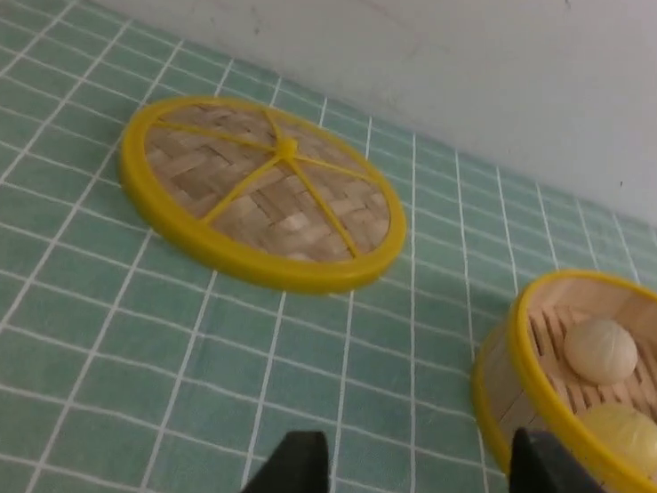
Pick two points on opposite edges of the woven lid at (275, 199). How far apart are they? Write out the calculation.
Actual size: about 21.8 cm
Opposite edges: (123, 145), (401, 245)
Apparent size = sqrt((401 - 123)^2 + (245 - 145)^2) = 295 px
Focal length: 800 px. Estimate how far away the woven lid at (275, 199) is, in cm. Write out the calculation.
Distance from the camera = focal length * actual size / apparent size = 800 * 21.8 / 295 = 59.1 cm
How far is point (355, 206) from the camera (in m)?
0.63
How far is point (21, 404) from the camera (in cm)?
40.7
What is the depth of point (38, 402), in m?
0.41
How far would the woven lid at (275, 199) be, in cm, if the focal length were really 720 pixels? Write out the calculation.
Distance from the camera = focal length * actual size / apparent size = 720 * 21.8 / 295 = 53.2 cm
